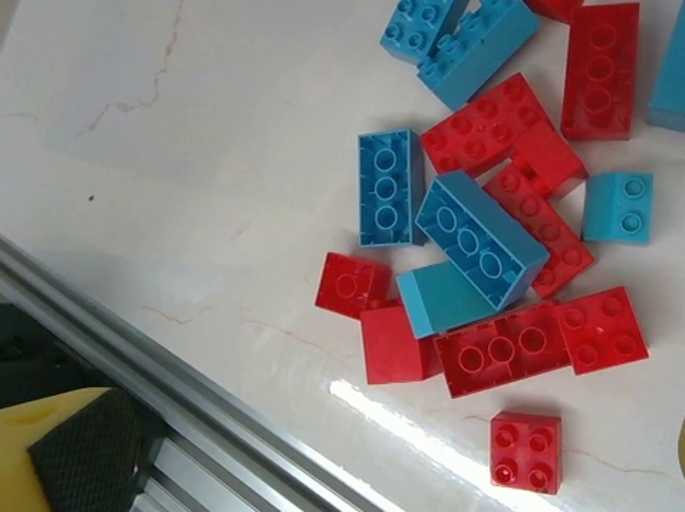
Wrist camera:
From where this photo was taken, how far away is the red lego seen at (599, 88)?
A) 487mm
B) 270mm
B) 270mm

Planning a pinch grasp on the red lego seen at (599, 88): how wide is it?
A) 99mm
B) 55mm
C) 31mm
C) 31mm

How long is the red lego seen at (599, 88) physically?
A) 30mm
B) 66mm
B) 66mm

